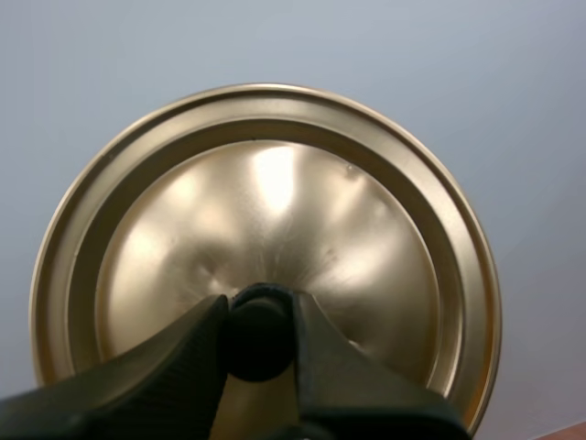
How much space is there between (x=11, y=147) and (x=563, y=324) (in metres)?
0.737

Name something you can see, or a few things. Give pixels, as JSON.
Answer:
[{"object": "lid", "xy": [265, 203]}]

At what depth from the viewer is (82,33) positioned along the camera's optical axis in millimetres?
366

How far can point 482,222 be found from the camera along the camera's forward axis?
17.85 inches

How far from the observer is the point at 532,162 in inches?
17.46

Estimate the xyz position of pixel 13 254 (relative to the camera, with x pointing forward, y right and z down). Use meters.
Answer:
(0.402, -0.327, 0.040)

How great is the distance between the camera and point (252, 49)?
0.387 metres

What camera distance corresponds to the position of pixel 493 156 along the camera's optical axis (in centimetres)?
43.7

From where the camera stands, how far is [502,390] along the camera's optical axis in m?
0.521

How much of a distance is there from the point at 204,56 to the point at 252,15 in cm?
6.8

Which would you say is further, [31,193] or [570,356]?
[570,356]

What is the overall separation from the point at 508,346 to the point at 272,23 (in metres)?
0.526

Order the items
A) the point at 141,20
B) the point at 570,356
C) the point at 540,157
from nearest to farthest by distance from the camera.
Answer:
1. the point at 141,20
2. the point at 540,157
3. the point at 570,356

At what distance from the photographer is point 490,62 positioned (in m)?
0.414

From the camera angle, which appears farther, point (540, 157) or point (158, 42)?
point (540, 157)

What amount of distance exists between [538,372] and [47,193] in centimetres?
69.6

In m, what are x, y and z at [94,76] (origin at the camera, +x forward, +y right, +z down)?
(0.375, -0.218, -0.152)

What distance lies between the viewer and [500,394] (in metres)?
0.522
